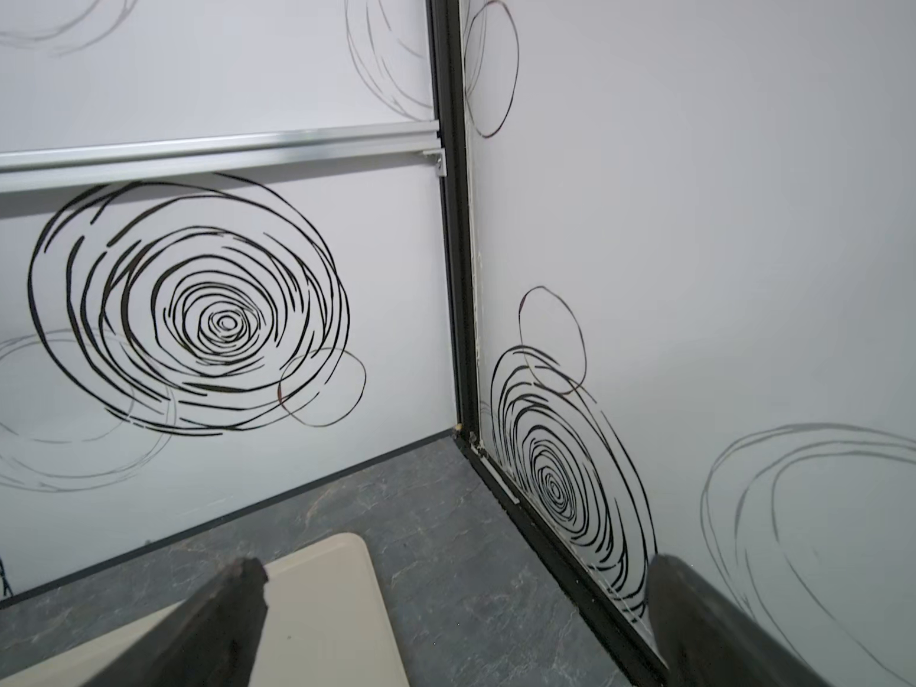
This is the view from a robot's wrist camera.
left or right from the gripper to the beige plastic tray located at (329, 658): left
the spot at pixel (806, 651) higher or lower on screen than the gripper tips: lower
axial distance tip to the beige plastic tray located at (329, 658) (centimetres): 15
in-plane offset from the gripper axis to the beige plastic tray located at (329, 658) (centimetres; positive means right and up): [-12, -32]
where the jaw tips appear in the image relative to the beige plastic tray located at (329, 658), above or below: above
